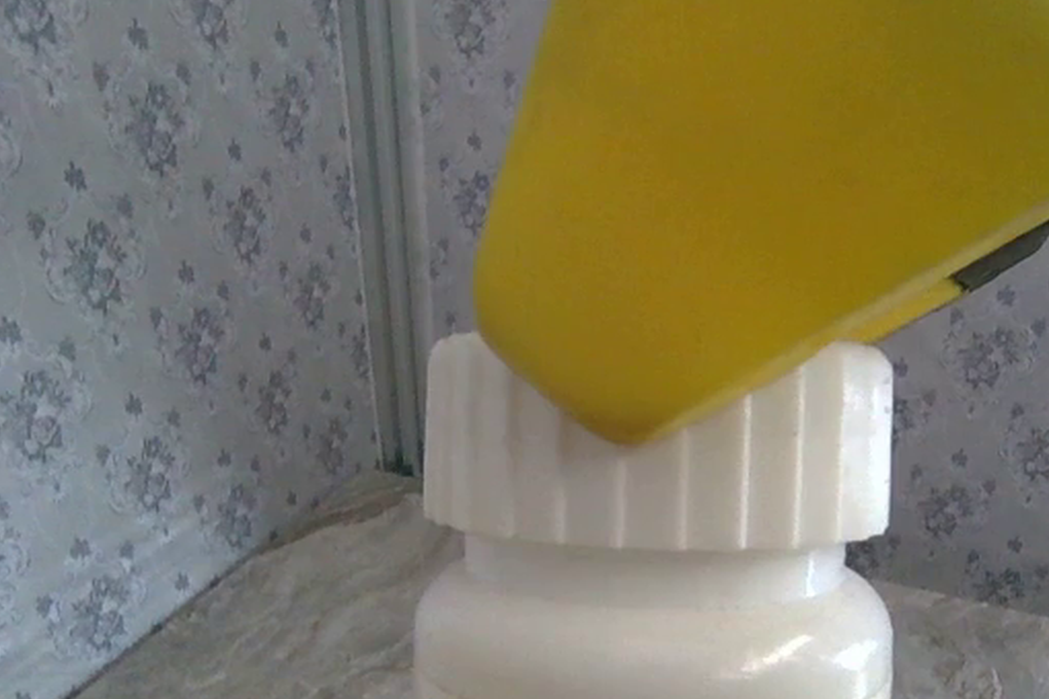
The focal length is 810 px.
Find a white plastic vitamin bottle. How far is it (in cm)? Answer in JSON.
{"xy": [655, 648], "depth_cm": 5.8}
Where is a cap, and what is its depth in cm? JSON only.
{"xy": [788, 469], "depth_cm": 5.8}
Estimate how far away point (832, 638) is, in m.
0.062
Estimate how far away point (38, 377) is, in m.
0.415
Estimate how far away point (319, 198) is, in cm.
60.0
